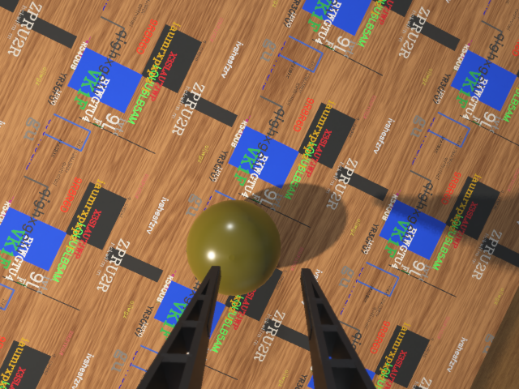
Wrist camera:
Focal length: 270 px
With respect to the fingers, the ball located at (234, 245) is located on the left.
With respect to the fingers, point (503, 192) is located on the right.
With respect to the fingers, point (15, 334) is located on the left.
With respect to the fingers, point (473, 149) is located on the right.
In the gripper's frame, point (15, 334) sits relative to its pointing line, up or down, at 5 inches down.
The remaining forward travel before the fingers are even with point (503, 192) is 5 inches.
